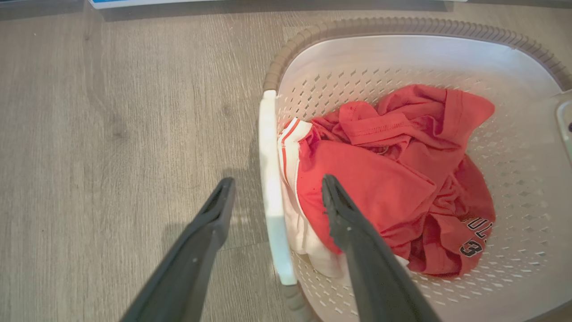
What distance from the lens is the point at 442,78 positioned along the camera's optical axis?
233 millimetres

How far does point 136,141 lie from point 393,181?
31.1 centimetres

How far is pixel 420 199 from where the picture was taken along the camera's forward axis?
222mm

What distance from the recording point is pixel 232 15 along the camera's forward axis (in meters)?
0.338

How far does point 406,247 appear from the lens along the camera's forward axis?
23.3 cm

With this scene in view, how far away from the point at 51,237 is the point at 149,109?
187 mm

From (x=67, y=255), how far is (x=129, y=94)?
8.11 inches

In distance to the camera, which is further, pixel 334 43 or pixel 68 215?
pixel 68 215

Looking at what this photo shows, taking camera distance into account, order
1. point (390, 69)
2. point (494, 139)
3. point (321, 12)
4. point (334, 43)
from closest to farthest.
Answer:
point (334, 43), point (390, 69), point (494, 139), point (321, 12)

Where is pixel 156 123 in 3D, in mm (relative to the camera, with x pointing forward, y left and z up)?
(284, 169, 40)

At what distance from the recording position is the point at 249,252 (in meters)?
0.261

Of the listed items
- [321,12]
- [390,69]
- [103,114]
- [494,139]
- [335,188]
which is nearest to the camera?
[335,188]

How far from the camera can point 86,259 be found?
237 millimetres

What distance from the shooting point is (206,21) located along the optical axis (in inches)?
12.99

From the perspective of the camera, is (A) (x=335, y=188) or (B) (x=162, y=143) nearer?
(A) (x=335, y=188)

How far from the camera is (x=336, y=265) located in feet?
0.728

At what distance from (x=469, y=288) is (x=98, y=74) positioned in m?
0.489

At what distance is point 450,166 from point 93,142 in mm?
434

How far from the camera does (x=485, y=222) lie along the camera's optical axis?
9.83 inches

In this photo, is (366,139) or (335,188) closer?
(335,188)

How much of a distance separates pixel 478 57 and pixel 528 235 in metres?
0.191

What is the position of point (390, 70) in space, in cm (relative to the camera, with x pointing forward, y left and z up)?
(22.1, -10.7, 8.5)

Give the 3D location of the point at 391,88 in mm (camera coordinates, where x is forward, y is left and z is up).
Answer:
(248, -121, 75)
